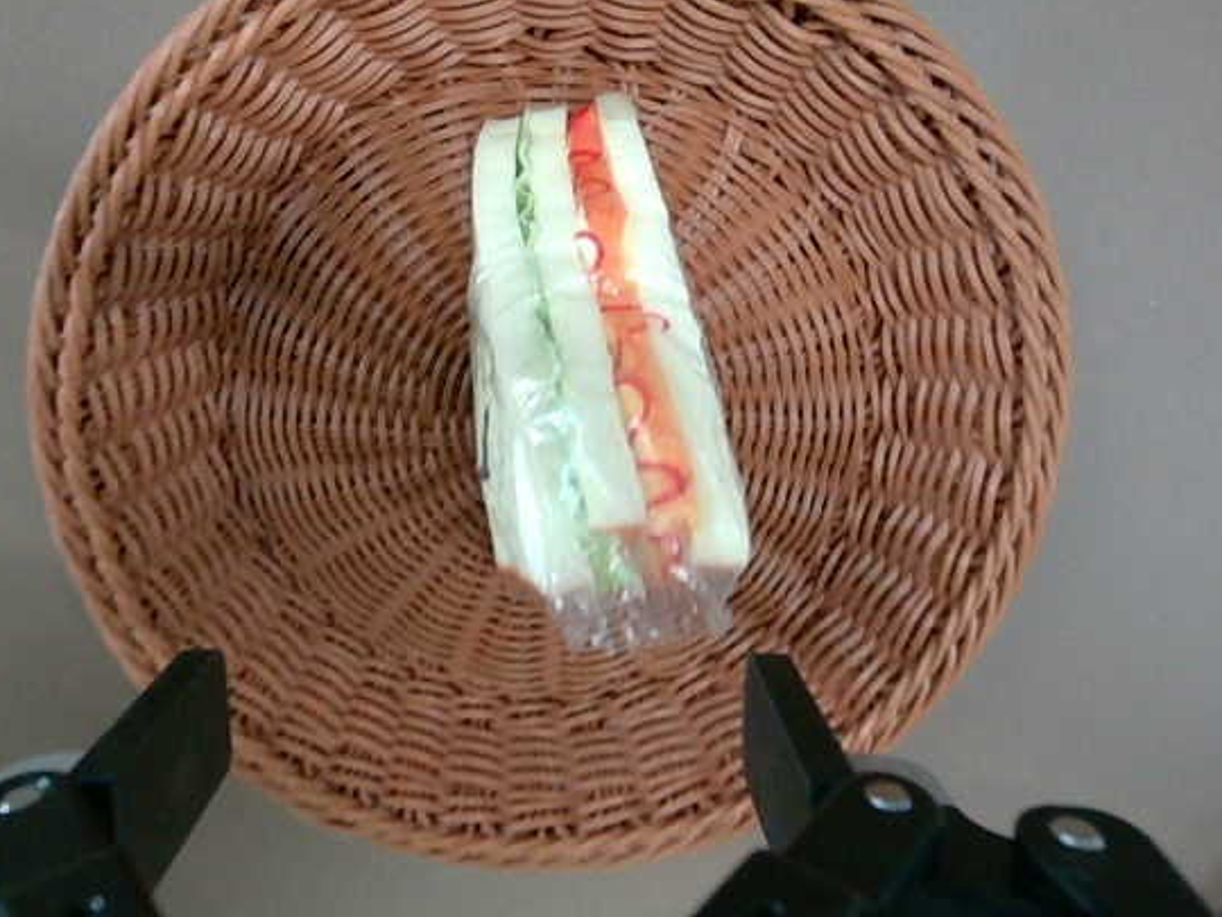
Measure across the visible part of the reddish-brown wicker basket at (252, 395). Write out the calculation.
Real span ~ 28.9 cm
Edge pixels: (30, 372), (1066, 372)
Span in pixels = 1066 - 30 = 1036 px
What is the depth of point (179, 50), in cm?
21.9
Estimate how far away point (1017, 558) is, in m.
0.26
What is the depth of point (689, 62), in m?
0.26
